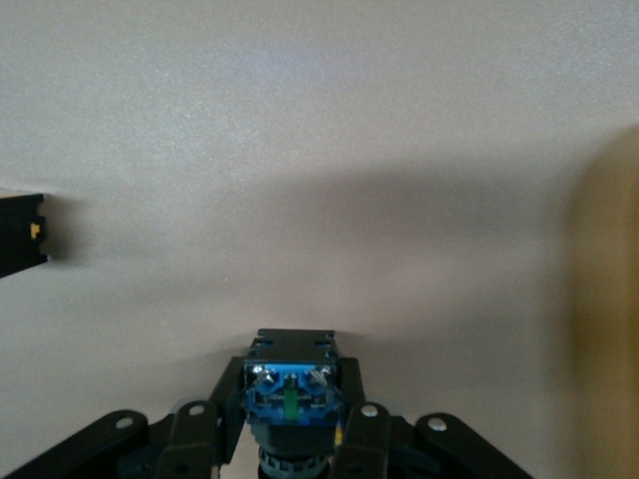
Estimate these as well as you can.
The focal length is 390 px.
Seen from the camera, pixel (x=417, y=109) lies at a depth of 14.5 cm.
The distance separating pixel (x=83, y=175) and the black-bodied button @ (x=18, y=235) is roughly 3.2 cm.
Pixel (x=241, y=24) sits 14.3 cm from the camera.
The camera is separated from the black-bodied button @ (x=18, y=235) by 14.3 cm.
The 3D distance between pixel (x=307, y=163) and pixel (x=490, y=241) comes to 7.9 cm.
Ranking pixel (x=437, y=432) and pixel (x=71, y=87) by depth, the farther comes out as pixel (x=71, y=87).
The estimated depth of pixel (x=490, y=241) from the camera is 15.3 cm.
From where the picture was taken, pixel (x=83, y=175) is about 15.6 cm away.
